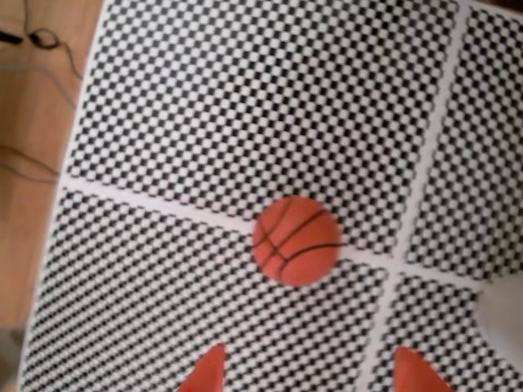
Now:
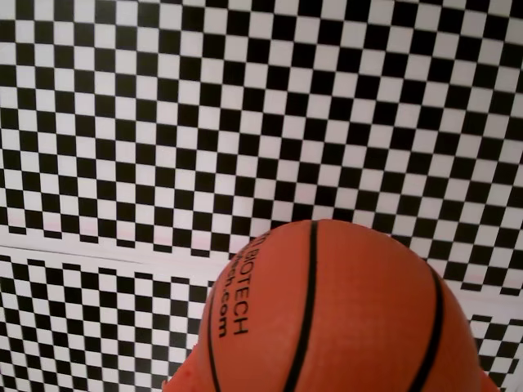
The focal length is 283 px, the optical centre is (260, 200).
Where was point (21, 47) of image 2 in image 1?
[181, 108]
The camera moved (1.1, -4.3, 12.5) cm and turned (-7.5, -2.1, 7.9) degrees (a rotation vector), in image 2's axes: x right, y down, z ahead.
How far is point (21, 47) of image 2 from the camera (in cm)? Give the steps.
Match in image 1: (181, 108)
Lens distortion: small
Without the rotation = (181, 108) rotated by (7.5, 2.1, -7.9) degrees = (173, 78)
Parallax in x = 173 − 21 = 152 px
Pixels from centre = 173 − 260 = -87 px
Depth = (focal length × move right − pixels from centre × move ahead) ÷ parallax = (283 × 1.1 − (-87) × 12.5) ÷ 152 = (311.3 − (-1087.5)) ÷ 152 = 1398.8 ÷ 152 = 9.2 cm
